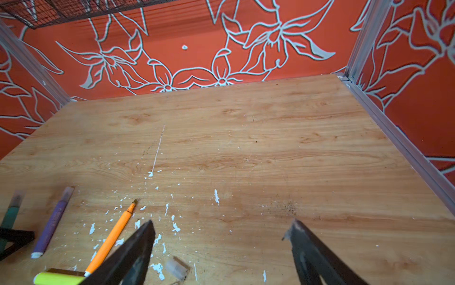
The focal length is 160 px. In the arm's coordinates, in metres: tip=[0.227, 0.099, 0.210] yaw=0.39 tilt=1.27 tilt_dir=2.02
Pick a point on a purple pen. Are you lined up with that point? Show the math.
Purple pen: at (46, 235)
Spot straight below the gripper: (245, 277)
Gap right in the picture: about -0.381 m
Gap up in the picture: about 0.066 m
Picture right, in the arm's axes = (cos(yaw), sin(yaw)) = (cos(0.39), sin(0.39)) = (0.925, 0.380)
Picture up, in the arm's axes = (-sin(yaw), cos(yaw)) = (-0.380, 0.925)
Move = gap right * picture right + gap up * picture up = -0.381 * (0.925, 0.380) + 0.066 * (-0.380, 0.925) = (-0.378, -0.084) m
Target = tip + move = (0.227, 0.099) + (-0.378, -0.084) = (-0.151, 0.015) m
Length of the move = sqrt((-0.378)^2 + (-0.084)^2) = 0.387 m
Lined up (within 0.02 m)? 0.387 >= 0.02, so no
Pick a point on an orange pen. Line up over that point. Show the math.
Orange pen: at (105, 248)
Spot straight below the gripper: (245, 277)
Gap right in the picture: about -0.241 m
Gap up in the picture: about 0.041 m
Picture right, in the arm's axes = (cos(yaw), sin(yaw)) = (cos(0.39), sin(0.39)) = (0.925, 0.380)
Picture up, in the arm's axes = (-sin(yaw), cos(yaw)) = (-0.380, 0.925)
Move = gap right * picture right + gap up * picture up = -0.241 * (0.925, 0.380) + 0.041 * (-0.380, 0.925) = (-0.239, -0.054) m
Target = tip + move = (0.227, 0.099) + (-0.239, -0.054) = (-0.012, 0.045) m
Length of the move = sqrt((-0.239)^2 + (-0.054)^2) = 0.245 m
Lined up before the move (within 0.02 m)? 0.245 >= 0.02, so no
